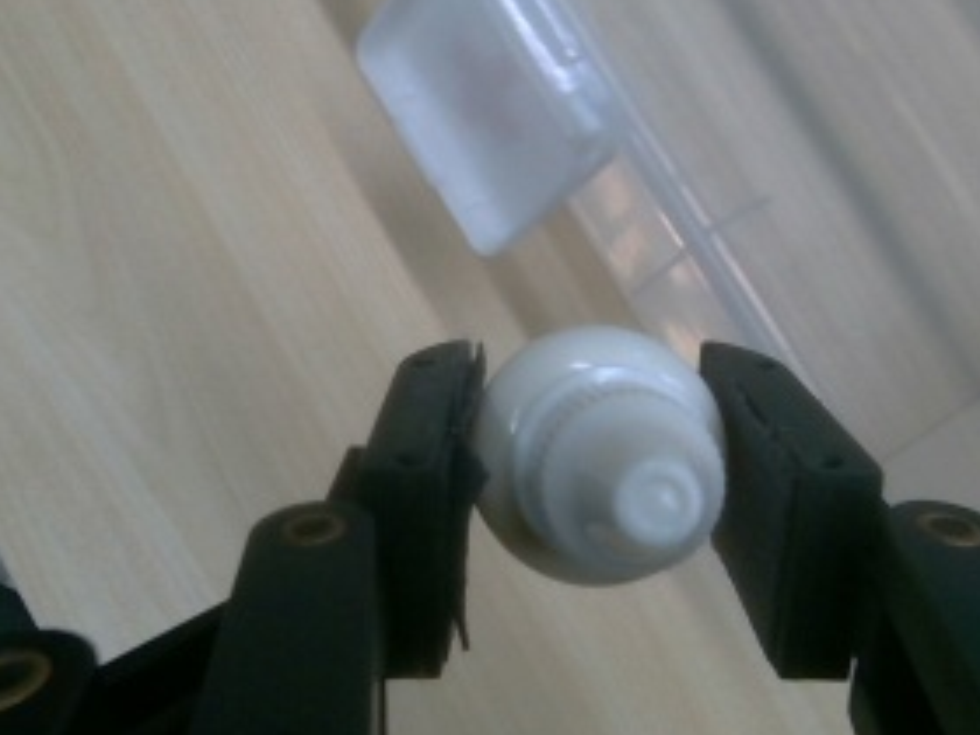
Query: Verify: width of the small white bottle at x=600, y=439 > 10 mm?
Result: Yes
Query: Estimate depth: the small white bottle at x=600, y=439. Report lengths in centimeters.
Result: 8 cm from the camera.
